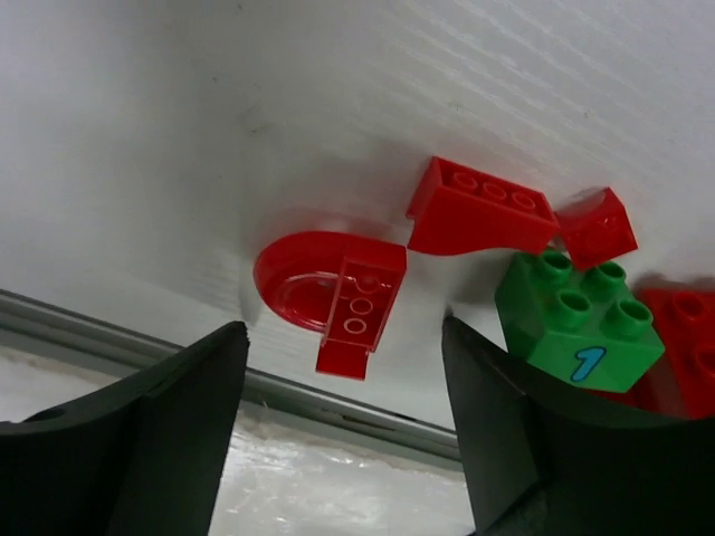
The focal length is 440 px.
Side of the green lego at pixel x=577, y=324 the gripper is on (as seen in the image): left
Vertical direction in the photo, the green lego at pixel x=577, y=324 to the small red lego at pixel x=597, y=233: up.
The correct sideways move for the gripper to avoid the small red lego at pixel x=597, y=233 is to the left.
